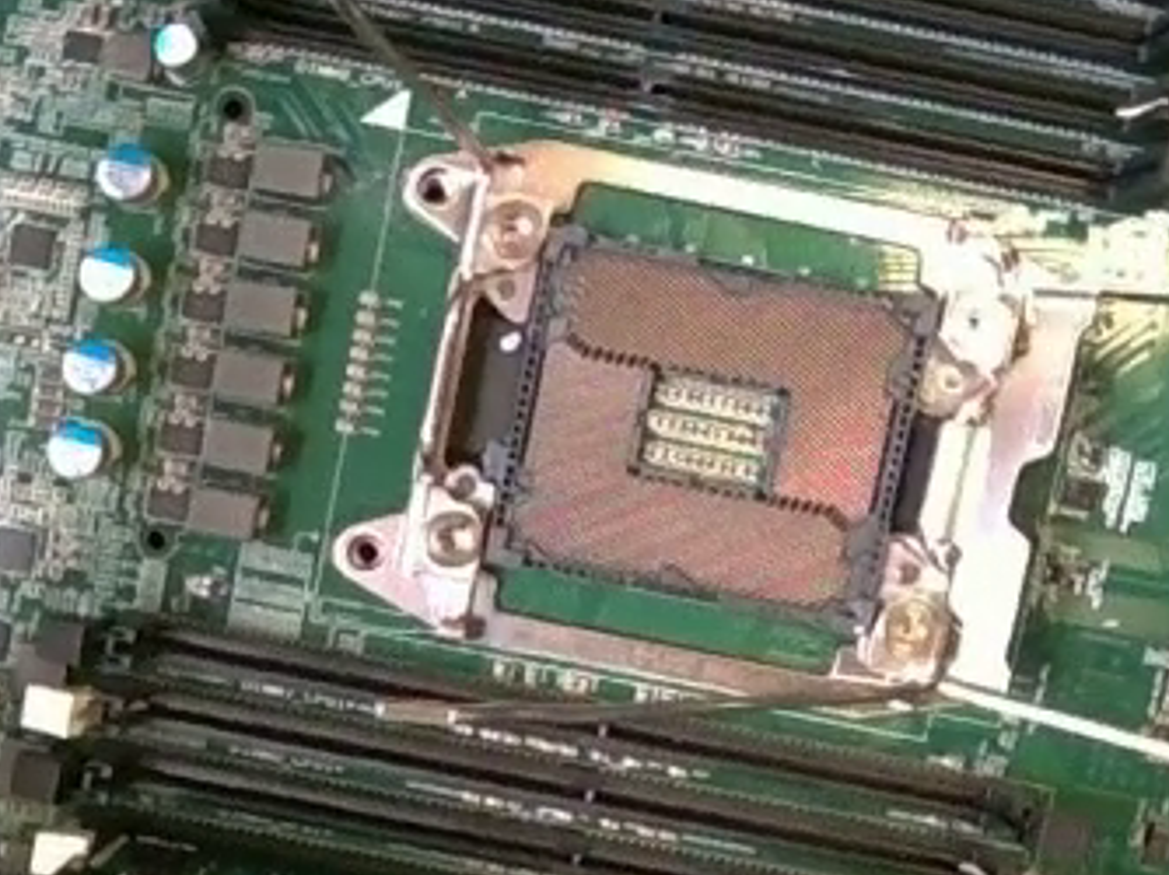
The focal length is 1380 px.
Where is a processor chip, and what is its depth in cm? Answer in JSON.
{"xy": [719, 411], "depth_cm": 20.9}
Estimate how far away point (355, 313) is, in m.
0.209
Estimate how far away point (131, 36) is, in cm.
20.5
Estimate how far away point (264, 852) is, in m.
0.208
